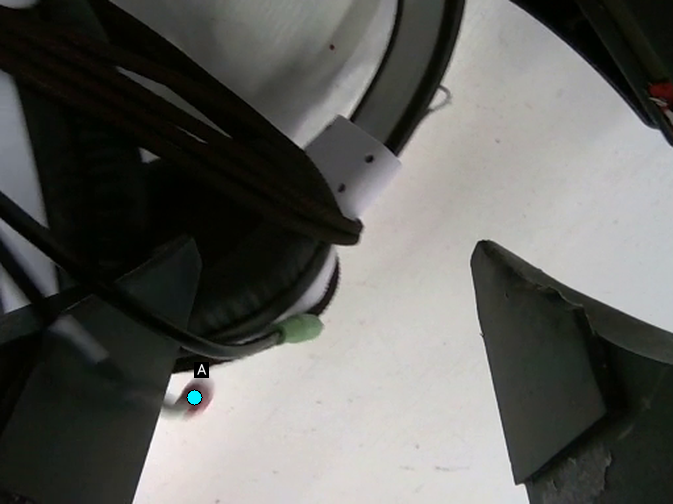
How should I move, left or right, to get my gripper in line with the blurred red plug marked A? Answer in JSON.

{"value": "left"}

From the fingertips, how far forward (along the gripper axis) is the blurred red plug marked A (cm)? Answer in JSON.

{"value_cm": 2.7}

